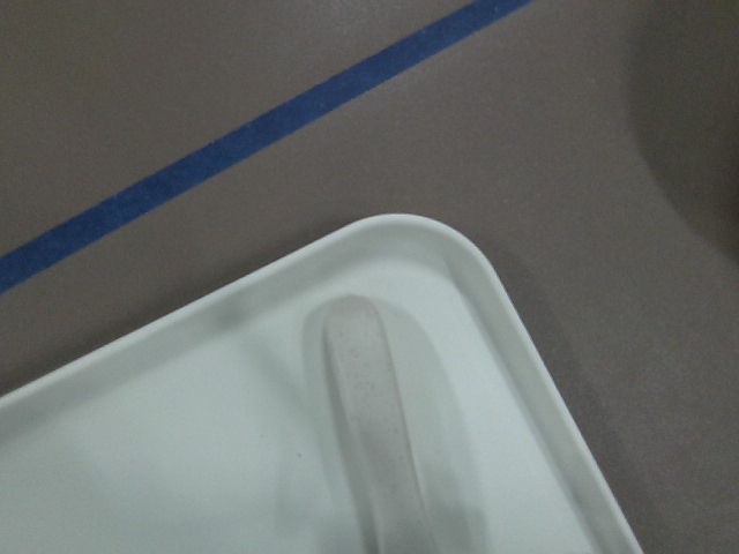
point (207, 150) to point (188, 312) dist (centimeters): 5.3
point (188, 312) z distance from camera (centimeters): 15.5
point (336, 200) camera depth (centimeters): 17.4
camera depth of point (372, 40) (centimeters): 17.9
true distance point (662, 522) to point (230, 473) (centimeters): 14.0
camera depth of point (662, 522) (centimeters): 17.5
depth reading for point (230, 473) (centimeters): 16.1
